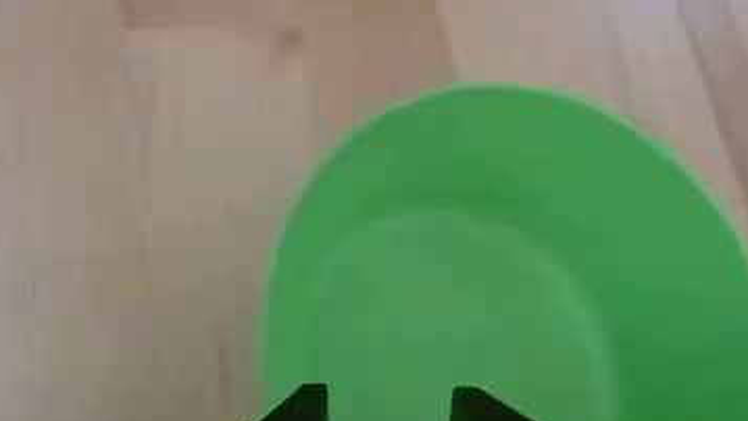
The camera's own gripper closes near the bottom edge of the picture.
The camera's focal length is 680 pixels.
The left-right offset of the green bowl @ <528, 334> with respect to the end effector is 46 mm to the right.
Only counting the approach direction, the green bowl @ <528, 334> is forward of the fingertip plane by 77 mm.
